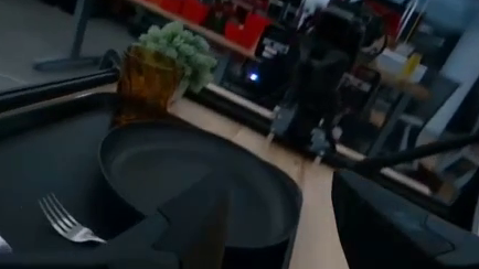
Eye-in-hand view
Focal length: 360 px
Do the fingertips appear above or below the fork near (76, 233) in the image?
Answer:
above
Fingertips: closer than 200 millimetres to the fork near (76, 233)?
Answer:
no
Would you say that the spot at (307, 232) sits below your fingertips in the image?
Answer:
yes
